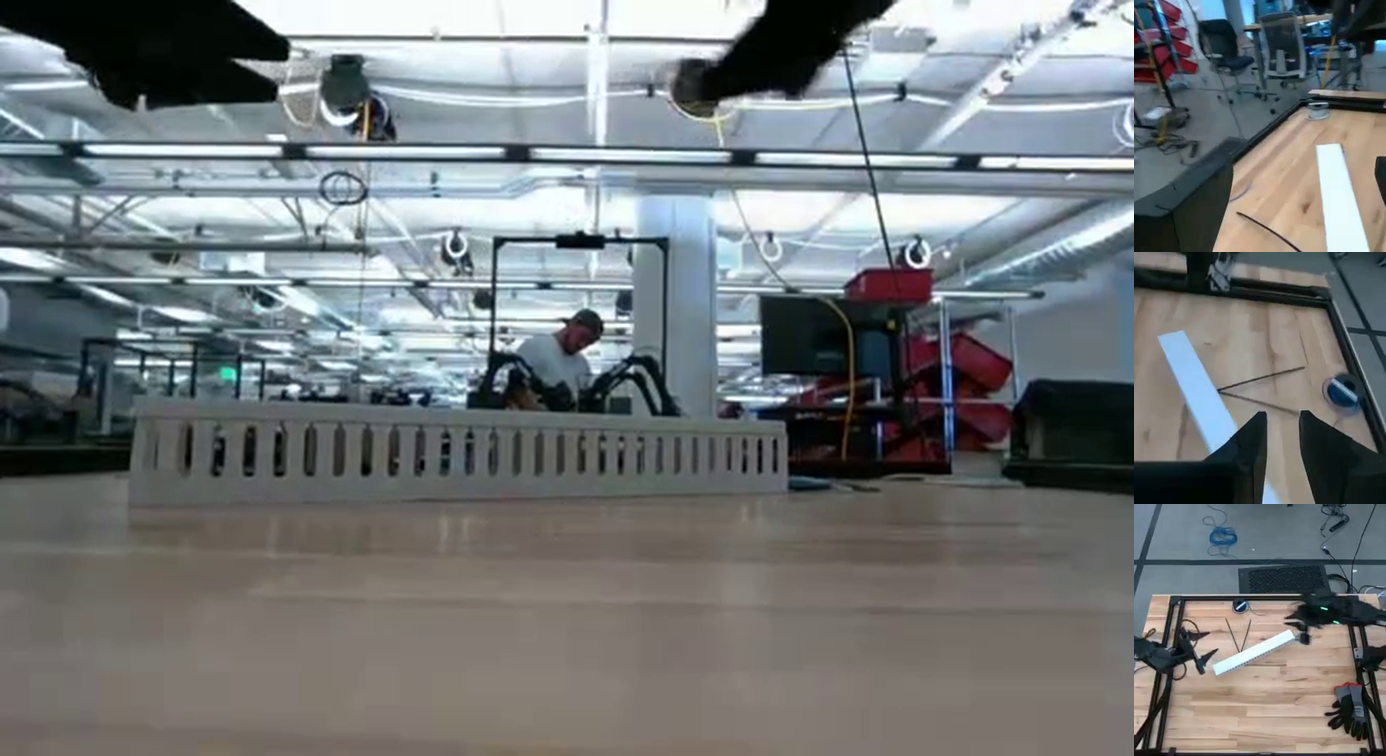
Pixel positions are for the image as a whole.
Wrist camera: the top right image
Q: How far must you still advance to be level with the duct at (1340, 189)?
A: approximately 22.7 centimeters
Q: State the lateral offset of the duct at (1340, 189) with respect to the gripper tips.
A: right: 7.8 centimeters
